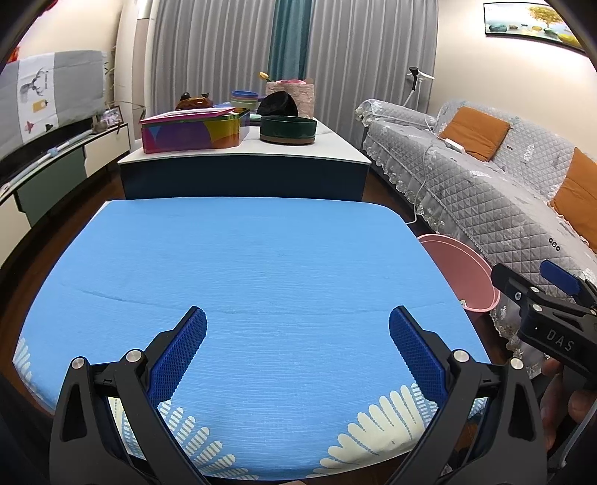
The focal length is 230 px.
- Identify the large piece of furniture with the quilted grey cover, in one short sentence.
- It is a sofa.
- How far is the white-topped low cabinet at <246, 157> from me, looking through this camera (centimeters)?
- I'd estimate 43.7 cm.
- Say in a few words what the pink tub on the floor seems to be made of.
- Smooth plastic
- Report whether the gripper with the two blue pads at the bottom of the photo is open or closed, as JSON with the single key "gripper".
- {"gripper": "open"}
